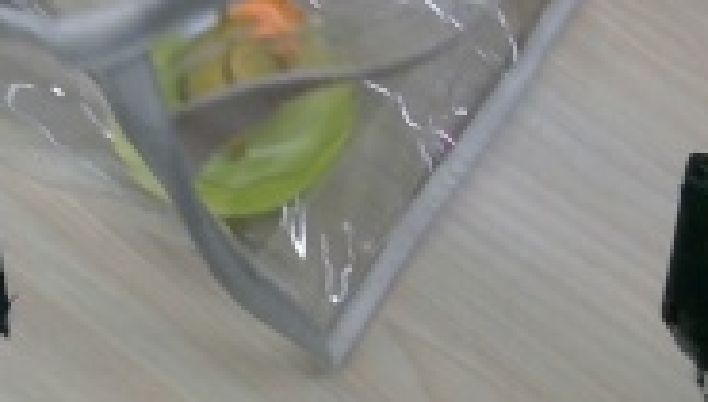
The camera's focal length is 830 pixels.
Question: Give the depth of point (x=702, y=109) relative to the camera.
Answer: 0.366 metres from the camera.

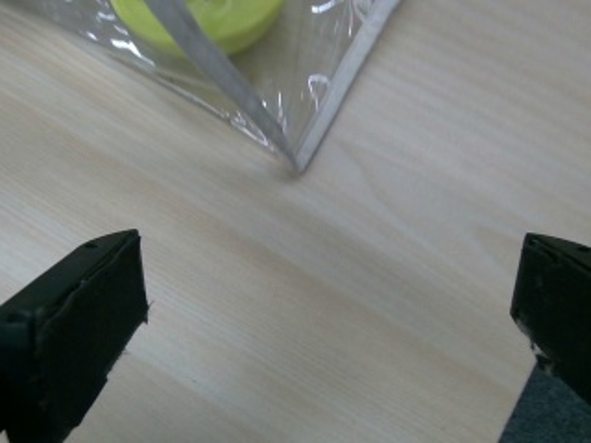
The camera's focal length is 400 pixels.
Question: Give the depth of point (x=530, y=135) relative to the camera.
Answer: 0.219 metres from the camera.

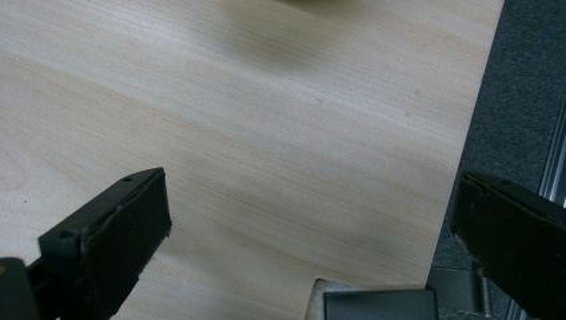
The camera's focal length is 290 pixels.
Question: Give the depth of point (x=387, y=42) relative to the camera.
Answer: 0.131 metres from the camera.

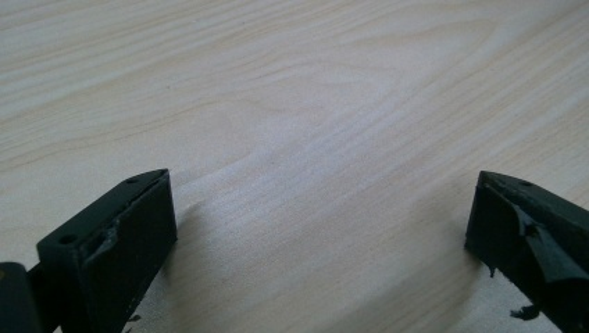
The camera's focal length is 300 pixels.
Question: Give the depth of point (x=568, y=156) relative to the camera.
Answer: 0.113 metres from the camera.

